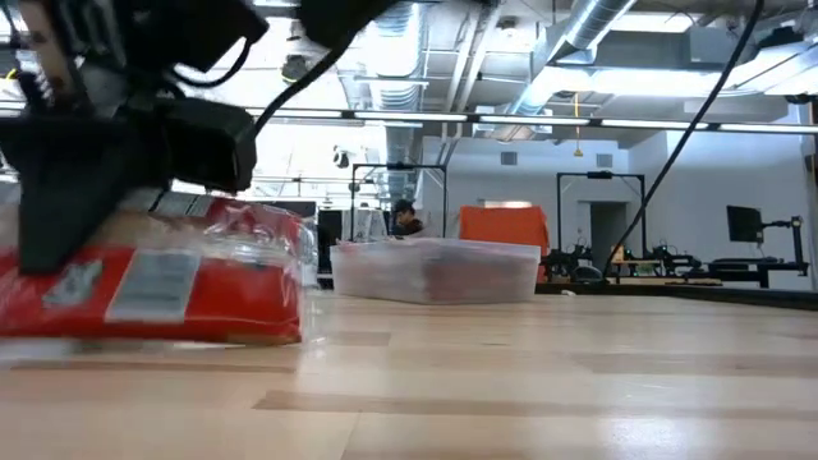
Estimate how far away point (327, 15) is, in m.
0.129
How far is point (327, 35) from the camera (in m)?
0.132
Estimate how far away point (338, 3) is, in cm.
12.7
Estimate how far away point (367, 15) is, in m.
0.140
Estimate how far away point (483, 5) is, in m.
0.210
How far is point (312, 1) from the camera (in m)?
0.129
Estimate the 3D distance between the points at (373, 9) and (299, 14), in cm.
2.4
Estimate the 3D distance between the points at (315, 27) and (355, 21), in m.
0.014
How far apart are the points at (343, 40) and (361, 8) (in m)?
0.012
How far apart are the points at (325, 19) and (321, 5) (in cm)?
0.4
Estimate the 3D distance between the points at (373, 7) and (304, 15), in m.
0.023
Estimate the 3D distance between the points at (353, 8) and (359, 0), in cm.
0.3
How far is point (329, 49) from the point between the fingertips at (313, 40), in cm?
0.6
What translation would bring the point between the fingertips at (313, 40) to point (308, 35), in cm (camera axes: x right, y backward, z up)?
0.0, 0.6, -0.1
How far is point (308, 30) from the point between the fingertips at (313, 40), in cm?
0.6
